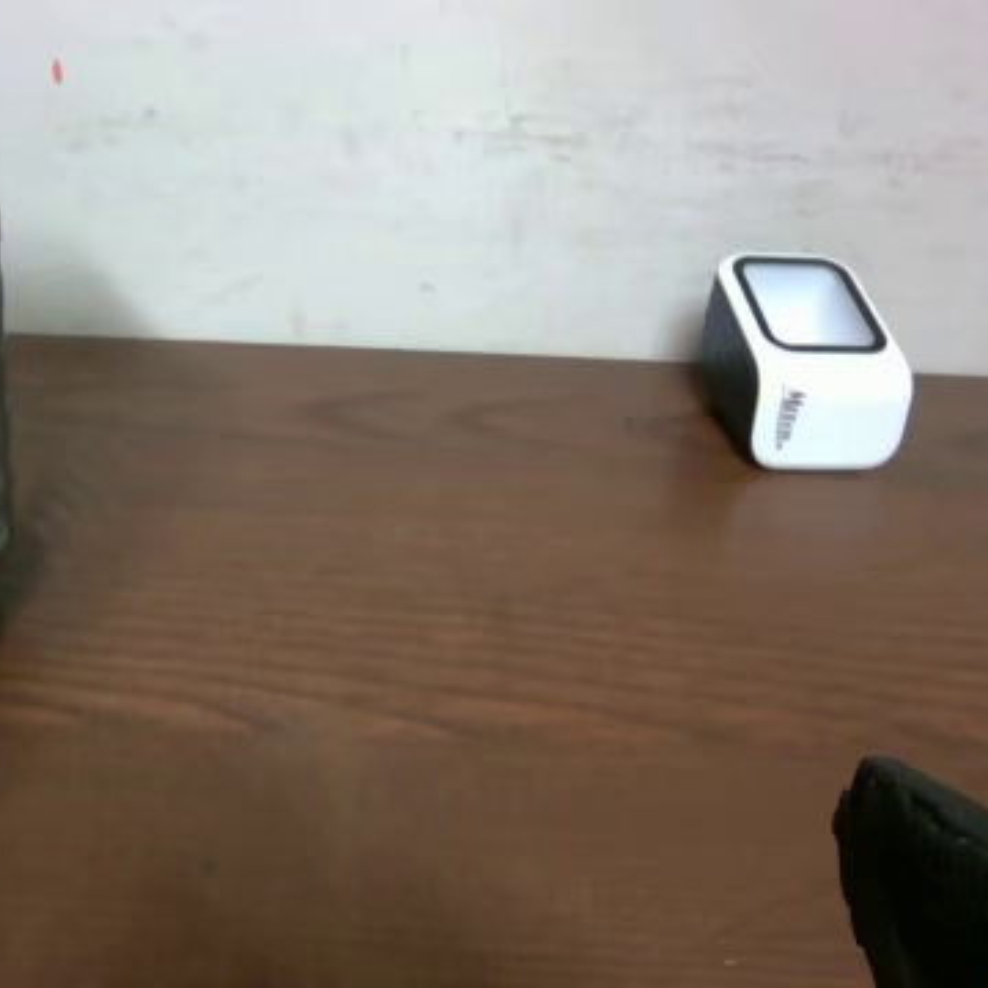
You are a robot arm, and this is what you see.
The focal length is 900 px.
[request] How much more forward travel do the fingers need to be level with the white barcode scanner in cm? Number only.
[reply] 37.0
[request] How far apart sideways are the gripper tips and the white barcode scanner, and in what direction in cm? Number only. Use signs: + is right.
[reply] 21.0
